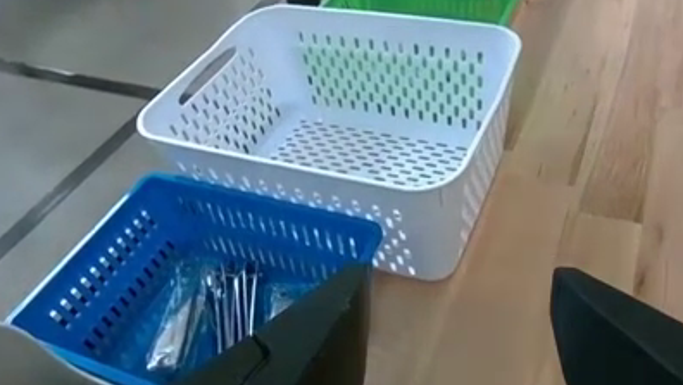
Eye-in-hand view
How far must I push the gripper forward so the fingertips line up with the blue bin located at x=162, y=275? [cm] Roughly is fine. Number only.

20

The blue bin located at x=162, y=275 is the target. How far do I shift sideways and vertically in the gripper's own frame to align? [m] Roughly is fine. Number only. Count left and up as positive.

0.16, -0.10

